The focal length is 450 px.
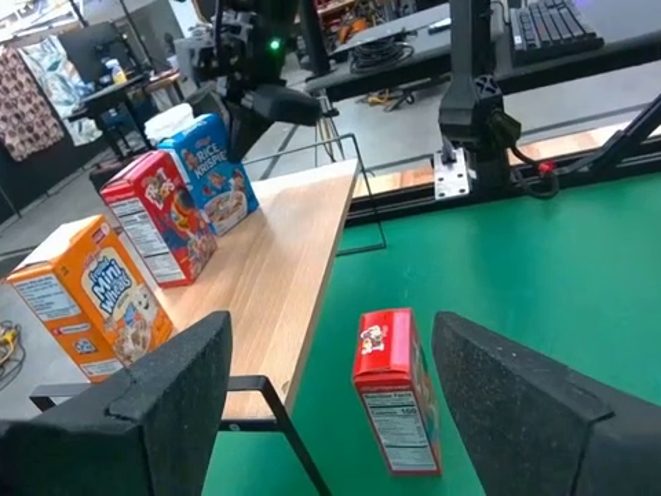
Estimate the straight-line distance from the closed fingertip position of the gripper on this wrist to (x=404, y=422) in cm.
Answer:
25.6

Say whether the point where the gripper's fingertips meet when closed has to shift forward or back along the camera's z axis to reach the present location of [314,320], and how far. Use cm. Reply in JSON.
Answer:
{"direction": "forward", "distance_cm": 24.5}

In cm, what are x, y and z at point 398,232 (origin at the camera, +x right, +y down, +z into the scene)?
(10.2, -2.4, 69.0)

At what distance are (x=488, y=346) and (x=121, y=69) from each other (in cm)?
442.4

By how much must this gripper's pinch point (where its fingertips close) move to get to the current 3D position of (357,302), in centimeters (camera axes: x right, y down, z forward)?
(3.2, 5.0, 47.1)

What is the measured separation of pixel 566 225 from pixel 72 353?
0.57 m

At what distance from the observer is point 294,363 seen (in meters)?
0.31

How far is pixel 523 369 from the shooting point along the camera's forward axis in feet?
0.25

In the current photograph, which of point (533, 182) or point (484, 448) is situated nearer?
point (484, 448)

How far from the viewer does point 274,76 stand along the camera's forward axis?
45.6 cm

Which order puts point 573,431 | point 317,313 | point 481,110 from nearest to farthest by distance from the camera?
1. point 573,431
2. point 317,313
3. point 481,110

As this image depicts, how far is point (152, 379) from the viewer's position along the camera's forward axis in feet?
0.22

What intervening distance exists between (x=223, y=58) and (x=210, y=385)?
0.40 metres

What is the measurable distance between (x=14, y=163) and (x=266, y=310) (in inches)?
224.40

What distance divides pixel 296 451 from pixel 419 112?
360.6cm

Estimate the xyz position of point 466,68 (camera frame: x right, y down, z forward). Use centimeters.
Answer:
(17.5, -23.4, 59.8)

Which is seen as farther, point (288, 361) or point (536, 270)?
point (536, 270)

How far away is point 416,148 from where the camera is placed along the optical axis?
3.07 metres

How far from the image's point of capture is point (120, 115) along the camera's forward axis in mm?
3960

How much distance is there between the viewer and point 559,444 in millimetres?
66

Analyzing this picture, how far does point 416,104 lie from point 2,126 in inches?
174.02

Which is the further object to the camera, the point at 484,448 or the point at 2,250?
the point at 2,250

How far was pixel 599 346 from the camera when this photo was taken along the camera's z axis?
0.43m

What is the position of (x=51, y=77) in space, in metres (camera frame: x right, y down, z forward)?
(-3.187, -1.946, 4.826)

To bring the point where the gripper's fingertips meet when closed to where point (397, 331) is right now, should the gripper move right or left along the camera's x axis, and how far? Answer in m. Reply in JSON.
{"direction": "right", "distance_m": 0.049}

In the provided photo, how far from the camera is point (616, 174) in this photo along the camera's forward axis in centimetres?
63.2

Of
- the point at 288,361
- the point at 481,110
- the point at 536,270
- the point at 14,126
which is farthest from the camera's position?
the point at 14,126
